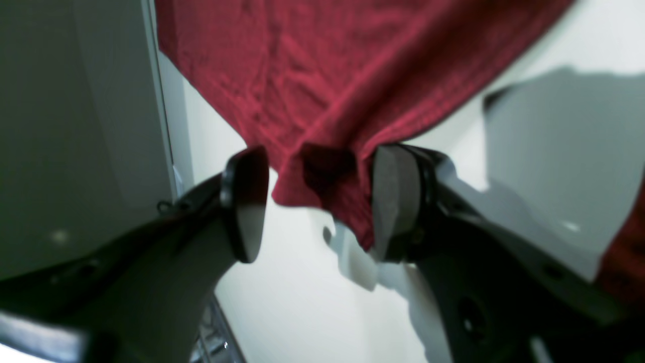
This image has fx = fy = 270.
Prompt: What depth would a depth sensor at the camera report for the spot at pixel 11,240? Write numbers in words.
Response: fifty-two centimetres

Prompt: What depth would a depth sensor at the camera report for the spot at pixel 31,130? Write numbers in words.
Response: forty-seven centimetres

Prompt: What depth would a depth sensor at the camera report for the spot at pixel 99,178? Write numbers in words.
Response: fifty-seven centimetres

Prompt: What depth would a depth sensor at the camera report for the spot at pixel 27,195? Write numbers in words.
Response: fifty centimetres

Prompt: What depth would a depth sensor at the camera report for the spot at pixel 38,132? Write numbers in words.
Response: forty-eight centimetres

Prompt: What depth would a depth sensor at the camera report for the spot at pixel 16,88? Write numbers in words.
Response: forty-four centimetres

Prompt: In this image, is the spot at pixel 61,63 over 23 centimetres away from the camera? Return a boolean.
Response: true

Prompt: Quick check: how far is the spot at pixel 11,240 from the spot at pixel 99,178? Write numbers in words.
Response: nineteen centimetres

